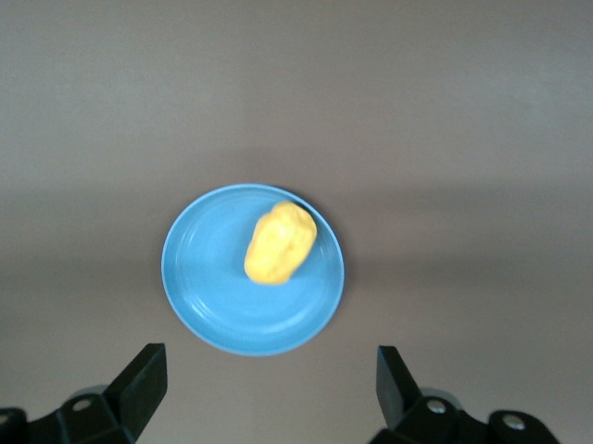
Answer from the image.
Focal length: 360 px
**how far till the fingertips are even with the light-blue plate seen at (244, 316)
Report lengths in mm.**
248 mm

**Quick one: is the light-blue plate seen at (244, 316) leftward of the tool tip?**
yes

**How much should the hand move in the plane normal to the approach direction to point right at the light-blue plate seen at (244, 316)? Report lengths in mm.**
51 mm to the left, 79 mm down

